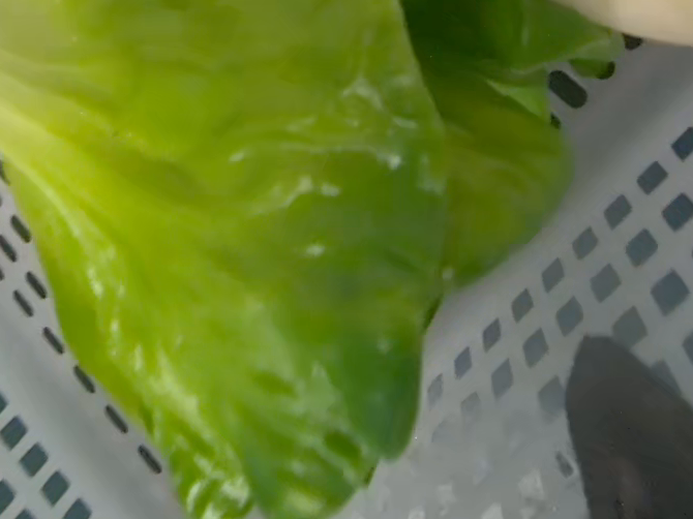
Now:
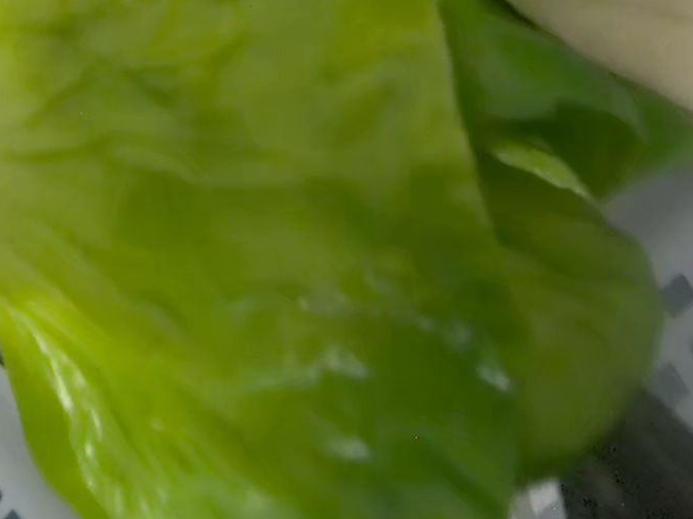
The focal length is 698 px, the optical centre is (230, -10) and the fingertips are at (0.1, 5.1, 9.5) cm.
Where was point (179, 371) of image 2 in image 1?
[190, 219]
